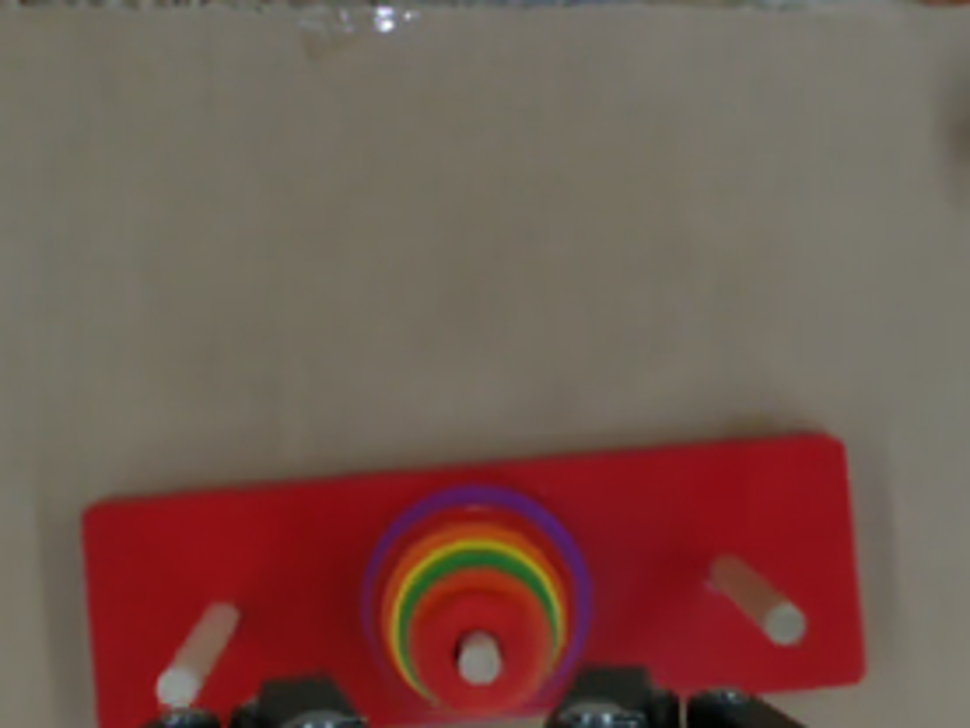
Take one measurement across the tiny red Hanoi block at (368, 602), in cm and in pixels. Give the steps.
True size ≈ 18.0 cm
Endpoints: (93, 629), (853, 556)
Size in the image = sqrt((853 - 93)^2 + (629 - 556)^2) = 763 px
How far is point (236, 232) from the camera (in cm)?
38.3
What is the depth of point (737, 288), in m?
0.386
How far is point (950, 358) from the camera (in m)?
0.388
